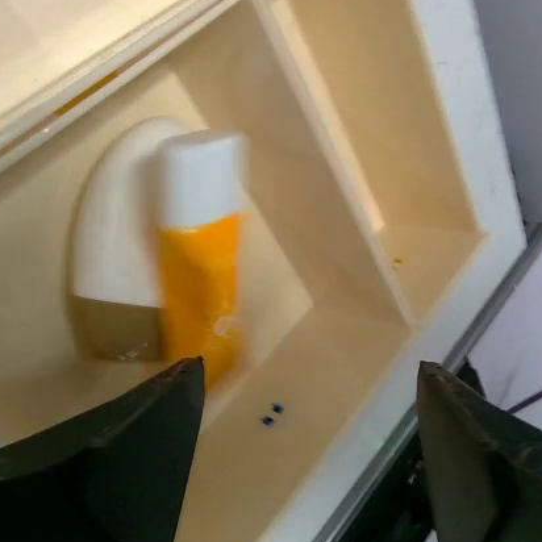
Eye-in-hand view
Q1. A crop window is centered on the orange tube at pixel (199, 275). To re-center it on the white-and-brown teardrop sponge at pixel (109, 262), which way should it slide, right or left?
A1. Left.

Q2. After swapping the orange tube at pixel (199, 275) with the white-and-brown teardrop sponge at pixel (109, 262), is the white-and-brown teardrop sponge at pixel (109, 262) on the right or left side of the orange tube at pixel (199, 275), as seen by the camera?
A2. Right.

